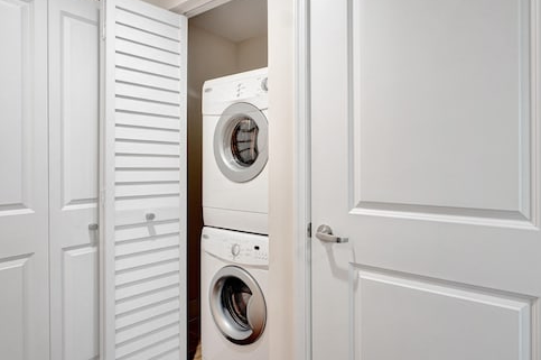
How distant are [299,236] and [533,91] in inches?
35.0

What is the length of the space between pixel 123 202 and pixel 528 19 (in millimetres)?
1710

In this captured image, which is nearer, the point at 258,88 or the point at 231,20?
the point at 258,88

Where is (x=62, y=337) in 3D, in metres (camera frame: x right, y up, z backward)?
(-0.94, -0.71, -1.75)

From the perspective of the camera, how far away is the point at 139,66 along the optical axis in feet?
5.76

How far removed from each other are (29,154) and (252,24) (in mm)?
1259

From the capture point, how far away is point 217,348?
195 cm

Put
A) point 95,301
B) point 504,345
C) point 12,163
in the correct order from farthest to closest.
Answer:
point 95,301
point 12,163
point 504,345

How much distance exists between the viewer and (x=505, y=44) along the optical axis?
87 centimetres

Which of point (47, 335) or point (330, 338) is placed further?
point (47, 335)

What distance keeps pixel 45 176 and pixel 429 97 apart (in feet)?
5.30

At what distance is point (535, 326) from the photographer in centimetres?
88

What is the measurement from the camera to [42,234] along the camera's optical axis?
1666 mm

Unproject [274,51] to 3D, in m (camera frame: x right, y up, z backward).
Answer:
(0.02, 0.54, -1.46)

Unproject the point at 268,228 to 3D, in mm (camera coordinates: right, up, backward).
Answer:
(-4, -211, -1591)

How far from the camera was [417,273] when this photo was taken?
3.51ft

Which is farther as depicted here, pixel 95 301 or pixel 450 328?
pixel 95 301

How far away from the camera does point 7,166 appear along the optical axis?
61.0 inches

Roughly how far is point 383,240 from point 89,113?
4.87 ft

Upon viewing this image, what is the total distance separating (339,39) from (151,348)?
1.72 m

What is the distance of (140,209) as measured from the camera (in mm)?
1812

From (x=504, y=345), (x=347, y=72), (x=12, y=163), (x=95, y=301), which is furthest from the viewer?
(x=95, y=301)

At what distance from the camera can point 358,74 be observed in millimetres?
1169
